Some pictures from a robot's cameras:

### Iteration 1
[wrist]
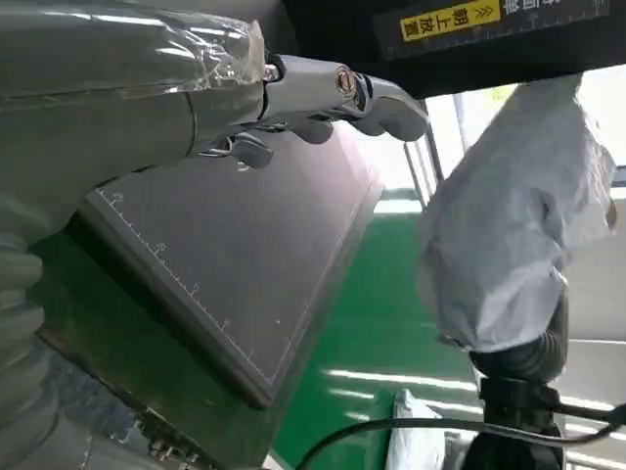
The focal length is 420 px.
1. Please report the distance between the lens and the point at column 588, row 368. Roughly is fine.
Approx. 299 centimetres
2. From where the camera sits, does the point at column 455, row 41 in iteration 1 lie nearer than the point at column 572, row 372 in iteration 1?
Yes
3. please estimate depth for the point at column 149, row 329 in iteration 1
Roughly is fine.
Approx. 33 centimetres

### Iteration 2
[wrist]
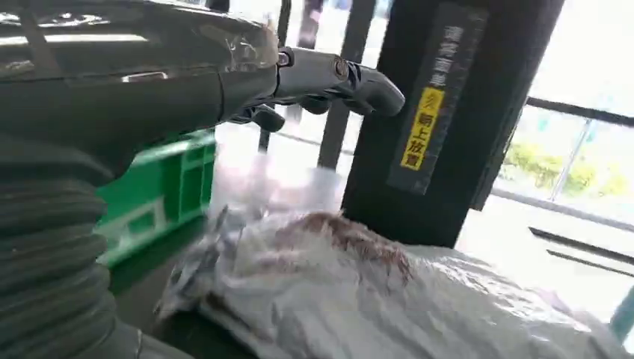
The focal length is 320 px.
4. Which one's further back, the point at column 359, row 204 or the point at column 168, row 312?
The point at column 359, row 204
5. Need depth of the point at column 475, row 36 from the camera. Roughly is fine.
Approx. 31 centimetres
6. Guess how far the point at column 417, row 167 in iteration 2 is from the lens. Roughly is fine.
Approx. 36 centimetres
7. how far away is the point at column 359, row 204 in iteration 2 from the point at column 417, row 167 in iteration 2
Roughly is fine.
Approx. 8 centimetres
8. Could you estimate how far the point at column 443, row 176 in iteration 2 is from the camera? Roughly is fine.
Approx. 35 centimetres
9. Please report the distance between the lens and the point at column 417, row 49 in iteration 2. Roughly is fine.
Approx. 33 centimetres
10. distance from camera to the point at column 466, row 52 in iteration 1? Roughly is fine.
Approx. 39 centimetres
